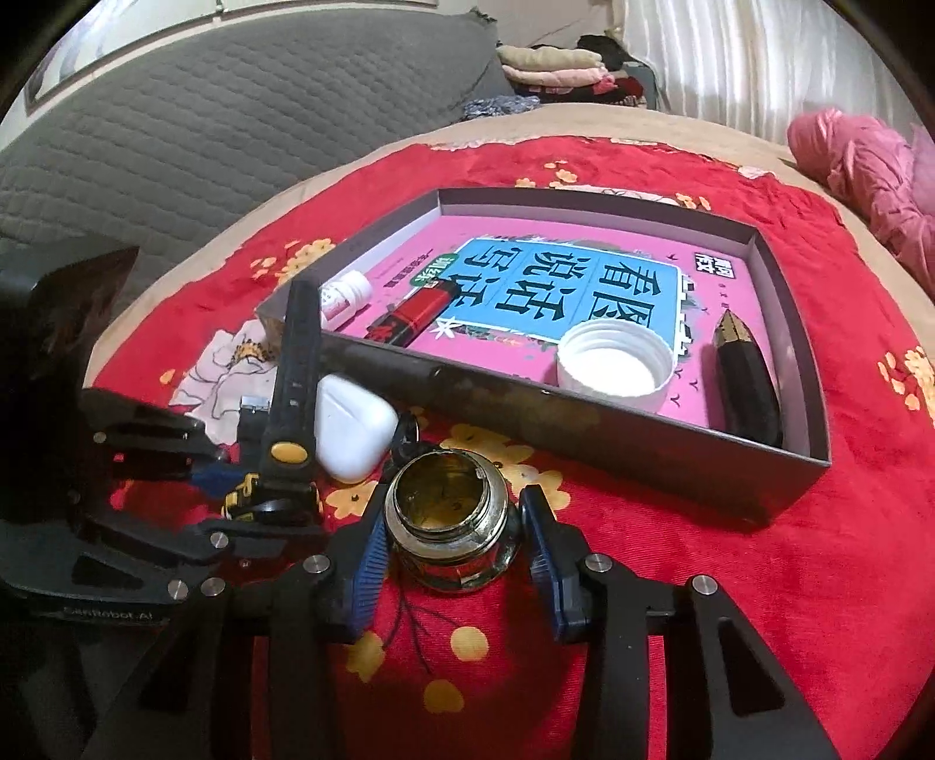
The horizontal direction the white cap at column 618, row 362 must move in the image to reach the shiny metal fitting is left.
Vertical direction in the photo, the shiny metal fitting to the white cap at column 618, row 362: up.
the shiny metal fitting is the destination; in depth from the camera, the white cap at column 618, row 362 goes closer
